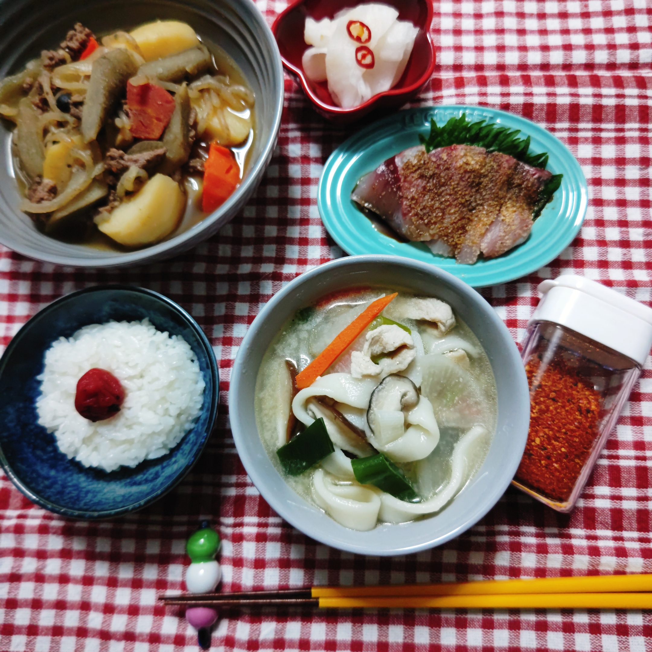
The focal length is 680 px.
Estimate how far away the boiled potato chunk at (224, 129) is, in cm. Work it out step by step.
Edges: (210, 117), (247, 137)
Physical size ≈ 2.5 cm
Apparent size = √((247 − 210)² + (137 − 117)²) = 42 px
Depth = focal length × physical size ÷ apparent size = 680 × 2.5 ÷ 42 = 40.5 cm
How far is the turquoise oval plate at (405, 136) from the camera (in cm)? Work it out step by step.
Edges: (326, 160), (580, 226)
Physical size ≈ 16.2 cm
Apparent size = √((580 − 326)² + (226 − 160)²) = 262 px
Depth = focal length × physical size ÷ apparent size = 680 × 16.2 ÷ 262 = 42.0 cm
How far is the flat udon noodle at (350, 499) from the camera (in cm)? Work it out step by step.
Edges: (311, 489), (377, 515)
Physical size ≈ 3.8 cm
Apparent size = √((377 − 311)² + (515 − 489)²) = 71 px
Depth = focal length × physical size ÷ apparent size = 680 × 3.8 ÷ 71 = 36.4 cm
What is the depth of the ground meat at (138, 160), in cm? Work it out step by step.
Edges: (103, 161), (162, 160)
Physical size ≈ 3.2 cm
Apparent size = √((162 − 103)² + (161 − 160)²) = 59 px
Depth = focal length × physical size ÷ apparent size = 680 × 3.2 ÷ 59 = 36.9 cm
